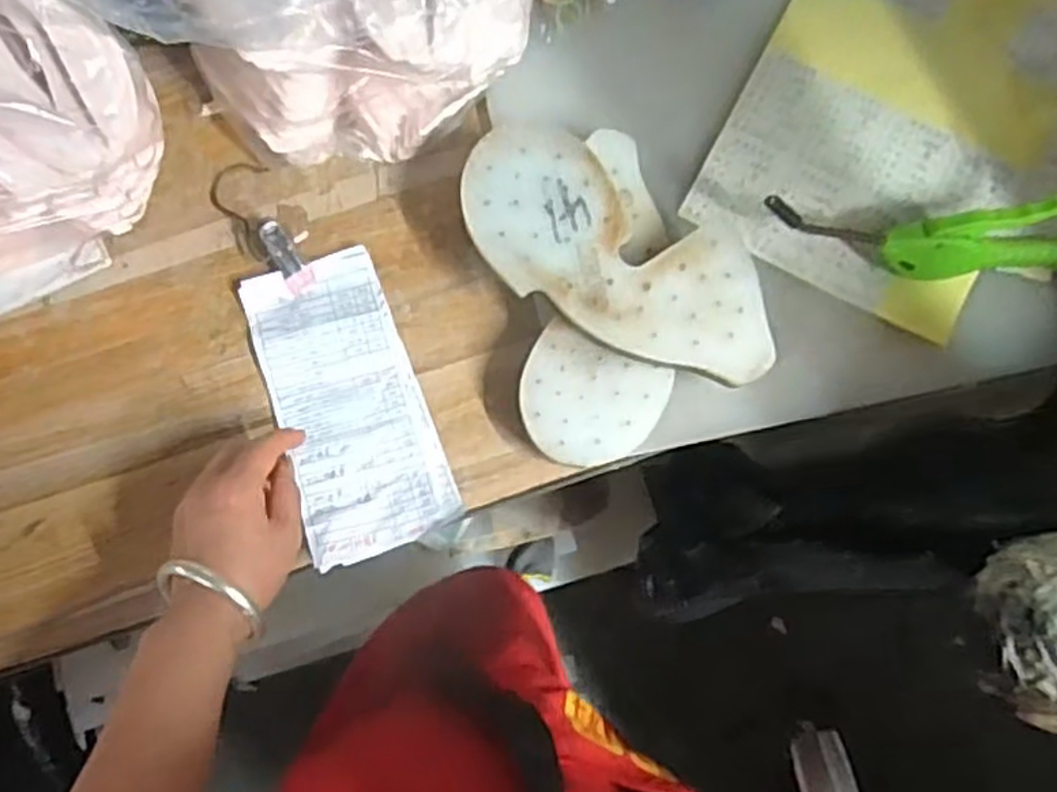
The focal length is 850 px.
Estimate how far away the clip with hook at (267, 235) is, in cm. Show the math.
Opposite edges: (230, 164), (305, 289)
True size ≈ 9.9 cm
Size in pixels = √((305 − 230)² + (289 − 164)²) = 146 px
Depth = focal length × true size ÷ size in pixels = 850 × 9.9 ÷ 146 = 57.6 cm
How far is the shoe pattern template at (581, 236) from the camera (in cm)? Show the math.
Opposite edges: (468, 155), (773, 364)
True size ≈ 23.3 cm
Size in pixels = √((773 − 468)² + (364 − 155)²) = 370 px
Depth = focal length × true size ÷ size in pixels = 850 × 23.3 ÷ 370 = 53.5 cm
